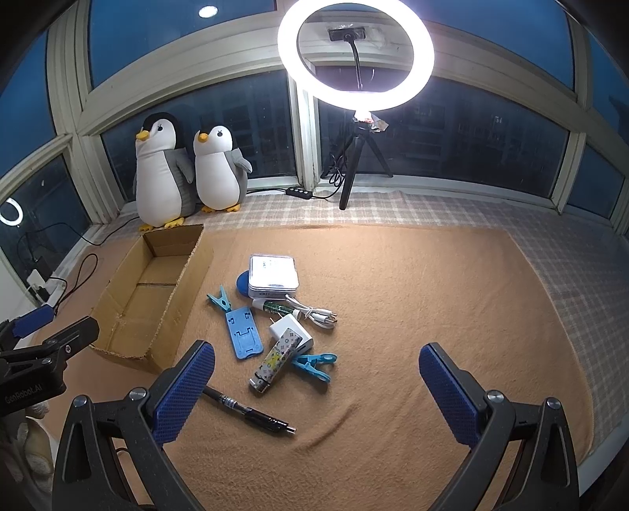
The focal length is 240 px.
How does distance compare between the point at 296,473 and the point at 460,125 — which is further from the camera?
the point at 460,125

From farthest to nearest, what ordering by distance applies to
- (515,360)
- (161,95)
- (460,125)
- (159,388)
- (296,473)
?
(460,125), (161,95), (515,360), (296,473), (159,388)

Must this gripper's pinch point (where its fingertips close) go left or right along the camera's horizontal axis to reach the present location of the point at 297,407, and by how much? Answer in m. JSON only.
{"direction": "left", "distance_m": 0.022}

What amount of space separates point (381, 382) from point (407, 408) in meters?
0.04

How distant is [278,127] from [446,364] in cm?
60.0

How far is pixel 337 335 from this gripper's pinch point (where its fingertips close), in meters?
0.18

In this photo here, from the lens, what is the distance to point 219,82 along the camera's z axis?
0.41m

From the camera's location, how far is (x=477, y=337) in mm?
274

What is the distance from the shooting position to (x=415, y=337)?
0.29 m

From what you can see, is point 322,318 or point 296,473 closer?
point 296,473

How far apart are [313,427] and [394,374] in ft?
0.37

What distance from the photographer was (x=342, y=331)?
30.5 cm

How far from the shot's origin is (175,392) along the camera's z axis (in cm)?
7.0

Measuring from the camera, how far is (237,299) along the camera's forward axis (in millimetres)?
352

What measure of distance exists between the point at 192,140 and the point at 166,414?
2.191 ft

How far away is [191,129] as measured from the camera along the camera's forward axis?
1.641 feet

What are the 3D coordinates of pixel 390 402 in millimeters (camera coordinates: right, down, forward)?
(83, 144, 234)

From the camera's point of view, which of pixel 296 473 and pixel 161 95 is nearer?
pixel 296 473

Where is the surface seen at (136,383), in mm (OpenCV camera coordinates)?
(-256, 158, 250)

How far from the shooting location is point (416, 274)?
0.36m

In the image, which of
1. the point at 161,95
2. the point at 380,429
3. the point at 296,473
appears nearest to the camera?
the point at 296,473

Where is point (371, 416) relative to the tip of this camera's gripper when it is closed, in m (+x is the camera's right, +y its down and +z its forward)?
(0.059, 0.118, 0.096)

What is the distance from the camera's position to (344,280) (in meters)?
0.37

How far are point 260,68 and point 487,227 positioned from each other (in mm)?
622

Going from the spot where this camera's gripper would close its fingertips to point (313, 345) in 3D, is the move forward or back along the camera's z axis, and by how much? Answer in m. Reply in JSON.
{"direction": "forward", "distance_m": 0.165}

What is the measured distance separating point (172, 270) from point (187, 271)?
114 millimetres

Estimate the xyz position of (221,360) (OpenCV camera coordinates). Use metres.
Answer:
(-0.122, 0.113, 0.283)
